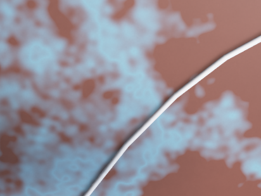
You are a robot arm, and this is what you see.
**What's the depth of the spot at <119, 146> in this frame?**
~0.210 m.

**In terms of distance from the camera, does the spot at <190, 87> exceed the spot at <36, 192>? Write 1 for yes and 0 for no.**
0

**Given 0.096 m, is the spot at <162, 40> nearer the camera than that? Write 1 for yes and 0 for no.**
0

